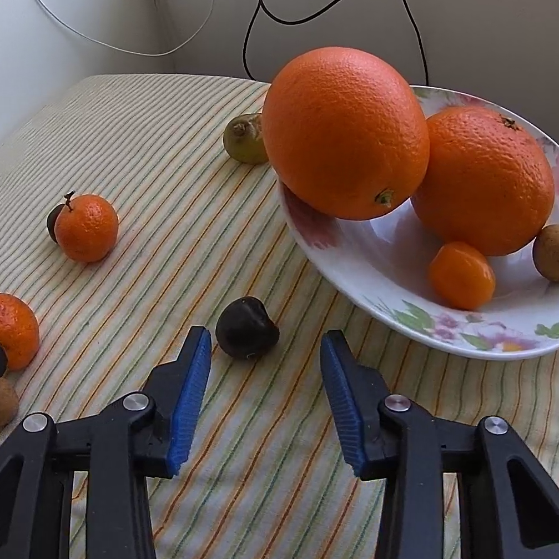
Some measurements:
A puck slides from the small mandarin near (462, 275) horizontally toward the left border of the image. Will it go over the image's central vertical line?
Answer: Yes.
A bar sliding in from the left side of the image would reach which one last, the dark fruit near (247, 327) or the small mandarin near (462, 275)?
Answer: The small mandarin.
If the flowered plate near (509, 345) had to be moved to sit on the centre marker, should it go right or left?
Answer: Left.
